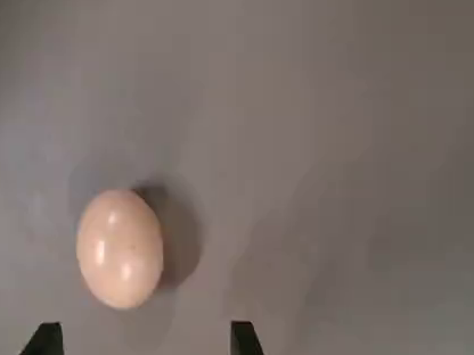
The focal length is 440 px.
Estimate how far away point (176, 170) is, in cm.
23.4
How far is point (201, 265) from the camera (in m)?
0.234
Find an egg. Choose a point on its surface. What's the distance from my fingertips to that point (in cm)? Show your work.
Where the fingertips would meet: at (149, 336), depth ≈ 15.6 cm
Egg: at (120, 230), depth ≈ 20.8 cm
Ahead = object depth − fingertip depth = 20.8 − 15.6 = 5.2 cm
Right of the fingertips ≈ -1.7 cm
Down from the fingertips ≈ -3.2 cm
Straight-line distance = √(ahead² + right² + down²) = √(5.2² + (-1.7)² + (-3.2)²) = 6.3 cm
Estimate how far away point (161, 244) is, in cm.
21.7
